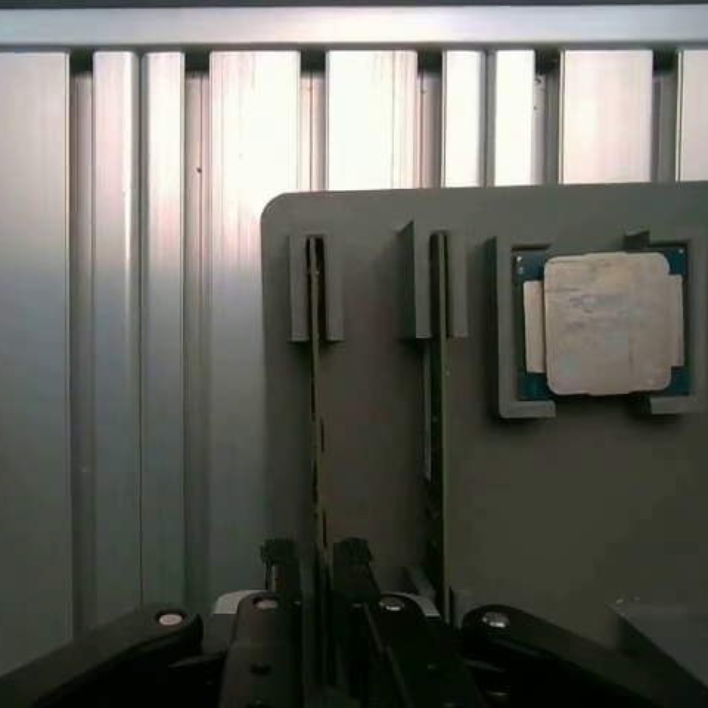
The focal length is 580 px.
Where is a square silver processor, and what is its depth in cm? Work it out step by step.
Location: (614, 306)
Edges: (612, 252), (612, 394)
Apparent size = 394 - 252 = 142 px
True size ≈ 4.3 cm
Distance from the camera = focal length · true size / apparent size = 580 · 4.3 / 142 = 17.6 cm
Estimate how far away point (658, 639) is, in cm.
17.8
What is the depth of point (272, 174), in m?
0.199
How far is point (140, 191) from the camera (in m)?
0.201
